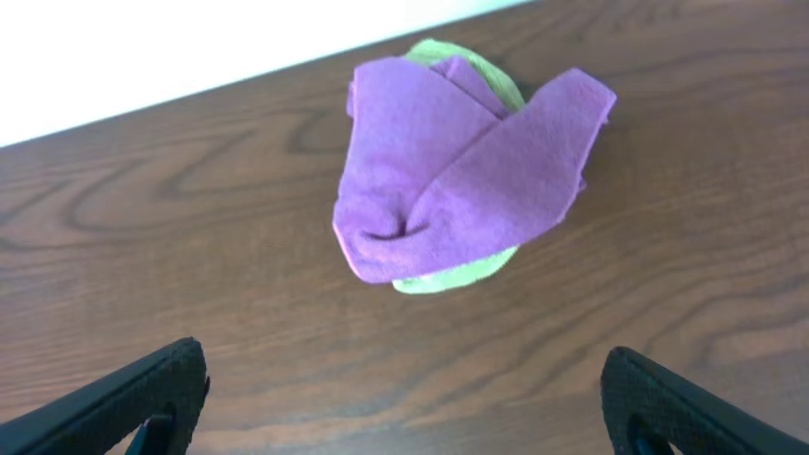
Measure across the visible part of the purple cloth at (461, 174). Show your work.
Real span ≈ 16.8 cm
Endpoints: (346, 163), (579, 186)
Span in the image = √((579 - 346)² + (186 - 163)²) = 234 px
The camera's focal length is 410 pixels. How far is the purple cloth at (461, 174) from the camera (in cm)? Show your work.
Depth = focal length · real span / span in the image = 410 · 16.8 / 234 = 29.4 cm
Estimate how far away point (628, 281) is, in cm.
30.5
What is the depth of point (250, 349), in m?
0.335
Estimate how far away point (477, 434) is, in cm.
29.1
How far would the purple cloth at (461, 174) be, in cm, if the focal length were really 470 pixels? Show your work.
Depth = focal length · real span / span in the image = 470 · 16.8 / 234 = 33.7 cm
